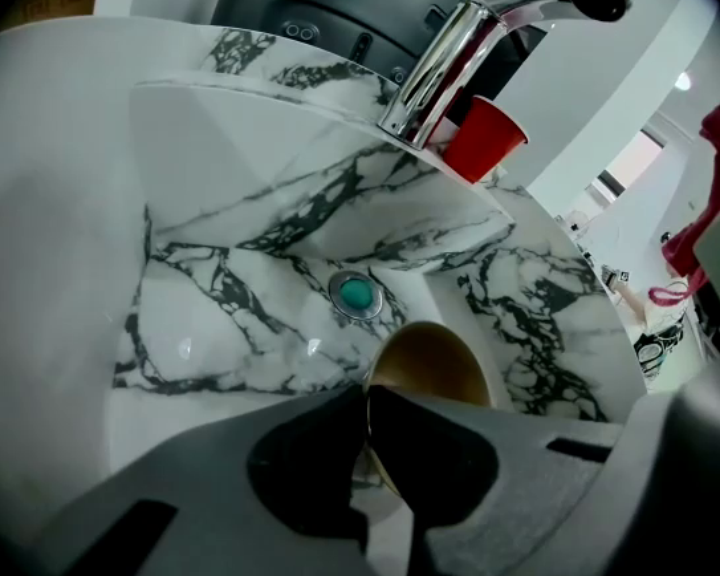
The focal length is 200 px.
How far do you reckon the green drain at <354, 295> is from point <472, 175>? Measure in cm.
18.3
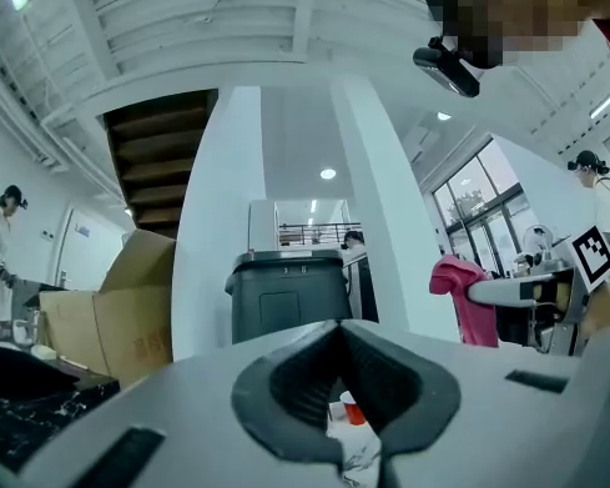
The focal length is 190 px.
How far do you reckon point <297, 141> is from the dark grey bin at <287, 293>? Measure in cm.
388.4
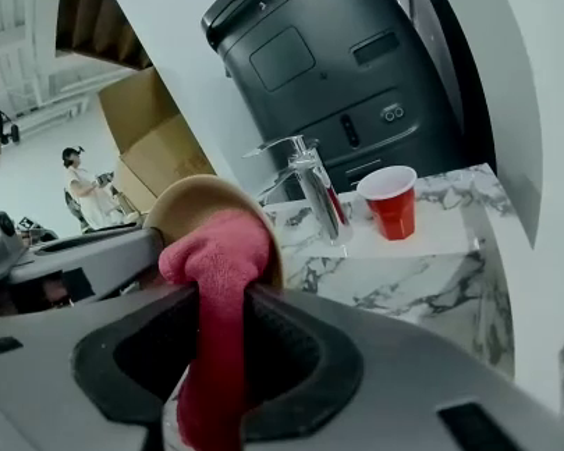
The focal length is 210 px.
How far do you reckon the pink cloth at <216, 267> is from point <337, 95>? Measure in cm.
53.9
